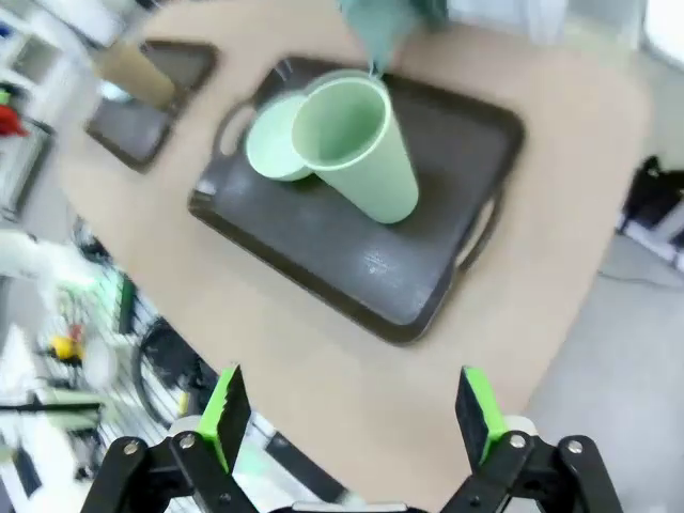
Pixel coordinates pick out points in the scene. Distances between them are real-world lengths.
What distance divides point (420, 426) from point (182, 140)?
58.1 centimetres

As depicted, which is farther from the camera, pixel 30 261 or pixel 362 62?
pixel 30 261

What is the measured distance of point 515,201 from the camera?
0.38 metres

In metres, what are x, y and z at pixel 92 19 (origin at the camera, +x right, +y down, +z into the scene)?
(-2.600, -2.507, 2.759)

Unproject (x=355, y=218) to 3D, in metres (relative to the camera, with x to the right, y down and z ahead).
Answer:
(0.009, -0.054, 0.444)

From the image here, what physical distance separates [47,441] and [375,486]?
914 mm

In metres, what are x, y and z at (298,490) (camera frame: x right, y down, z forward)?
(-0.075, 0.349, 0.531)

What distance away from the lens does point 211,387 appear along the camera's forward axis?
2.088 ft

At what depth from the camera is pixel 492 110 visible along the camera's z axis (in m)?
0.39

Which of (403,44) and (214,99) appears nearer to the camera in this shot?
(403,44)

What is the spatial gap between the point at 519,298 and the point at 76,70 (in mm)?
4475

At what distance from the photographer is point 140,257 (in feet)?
1.93

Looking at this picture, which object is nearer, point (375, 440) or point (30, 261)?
point (375, 440)

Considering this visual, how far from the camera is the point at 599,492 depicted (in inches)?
2.61

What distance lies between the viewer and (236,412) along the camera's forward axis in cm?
12.2

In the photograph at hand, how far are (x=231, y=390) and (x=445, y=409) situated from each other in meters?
0.30

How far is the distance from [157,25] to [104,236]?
60.8 cm

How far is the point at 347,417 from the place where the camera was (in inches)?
15.87

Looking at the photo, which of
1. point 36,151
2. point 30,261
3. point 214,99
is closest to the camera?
point 214,99

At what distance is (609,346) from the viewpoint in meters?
1.00

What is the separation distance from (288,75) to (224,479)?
56.7 centimetres

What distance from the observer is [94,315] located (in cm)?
82.7

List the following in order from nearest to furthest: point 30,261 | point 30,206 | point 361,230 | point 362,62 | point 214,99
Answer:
1. point 361,230
2. point 362,62
3. point 214,99
4. point 30,261
5. point 30,206
